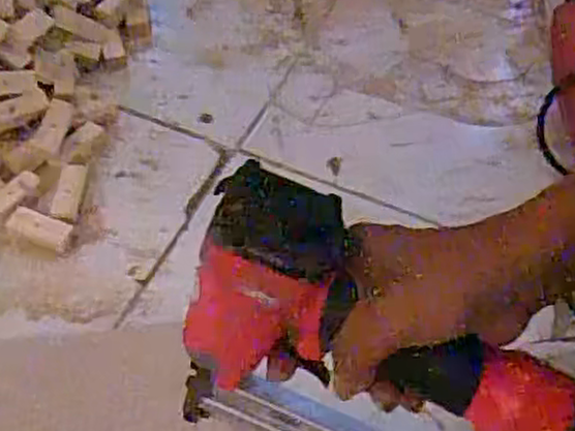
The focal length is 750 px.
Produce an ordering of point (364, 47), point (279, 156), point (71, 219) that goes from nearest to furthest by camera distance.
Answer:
point (71, 219), point (279, 156), point (364, 47)

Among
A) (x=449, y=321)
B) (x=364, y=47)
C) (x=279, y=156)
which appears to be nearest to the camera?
(x=449, y=321)

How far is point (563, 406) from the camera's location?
401 millimetres

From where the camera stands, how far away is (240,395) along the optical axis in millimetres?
423

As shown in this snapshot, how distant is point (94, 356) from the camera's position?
55.5 cm

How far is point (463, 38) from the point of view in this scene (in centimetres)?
77.7

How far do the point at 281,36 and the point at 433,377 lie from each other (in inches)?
18.55

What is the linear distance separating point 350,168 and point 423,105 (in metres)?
0.111

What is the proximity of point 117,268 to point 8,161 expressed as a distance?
0.133 metres

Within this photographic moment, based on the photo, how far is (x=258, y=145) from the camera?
688 mm

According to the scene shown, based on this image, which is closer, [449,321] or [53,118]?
[449,321]

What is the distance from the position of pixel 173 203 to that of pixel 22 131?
141 millimetres

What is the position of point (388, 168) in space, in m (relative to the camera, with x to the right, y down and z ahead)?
(0.091, -0.043, 0.678)

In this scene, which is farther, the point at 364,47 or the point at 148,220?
the point at 364,47

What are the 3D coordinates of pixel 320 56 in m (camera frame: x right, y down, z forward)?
(0.033, -0.163, 0.757)

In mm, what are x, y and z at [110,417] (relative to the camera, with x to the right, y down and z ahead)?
(-120, 135, 521)

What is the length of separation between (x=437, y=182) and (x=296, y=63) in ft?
0.634

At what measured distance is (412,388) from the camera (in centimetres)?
38.3

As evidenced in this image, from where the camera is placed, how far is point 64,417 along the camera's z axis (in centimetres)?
52.0

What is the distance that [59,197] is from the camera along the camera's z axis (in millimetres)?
618

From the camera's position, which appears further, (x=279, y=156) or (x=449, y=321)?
(x=279, y=156)

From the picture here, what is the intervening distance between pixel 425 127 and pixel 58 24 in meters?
0.355

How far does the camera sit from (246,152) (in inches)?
26.96
